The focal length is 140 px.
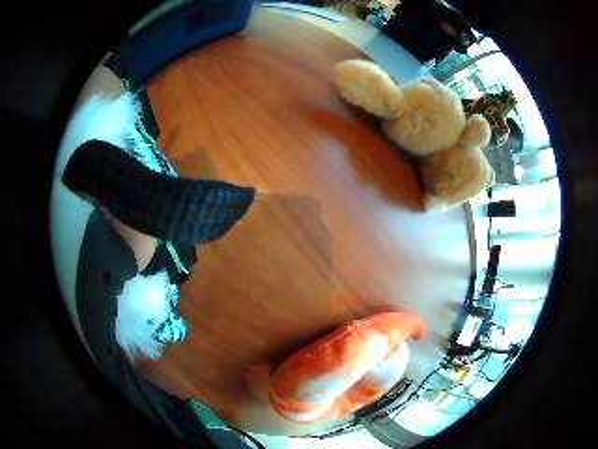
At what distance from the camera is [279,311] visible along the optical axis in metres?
0.082

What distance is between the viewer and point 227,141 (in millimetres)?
84

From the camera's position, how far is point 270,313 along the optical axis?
0.080 m

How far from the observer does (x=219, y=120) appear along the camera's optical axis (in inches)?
3.30

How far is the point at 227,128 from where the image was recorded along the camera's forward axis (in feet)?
0.278

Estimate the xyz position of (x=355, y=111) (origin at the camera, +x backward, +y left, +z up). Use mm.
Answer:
(-106, -48, 97)

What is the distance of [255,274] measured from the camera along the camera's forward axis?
8.2cm

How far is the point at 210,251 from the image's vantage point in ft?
0.251

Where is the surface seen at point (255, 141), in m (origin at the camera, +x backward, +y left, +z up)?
(-0.087, 0.034, 0.052)

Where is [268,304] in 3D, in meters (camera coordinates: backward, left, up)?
(-0.081, 0.023, -0.057)

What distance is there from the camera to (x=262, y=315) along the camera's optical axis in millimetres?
79

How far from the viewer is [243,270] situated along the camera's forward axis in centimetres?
8.1
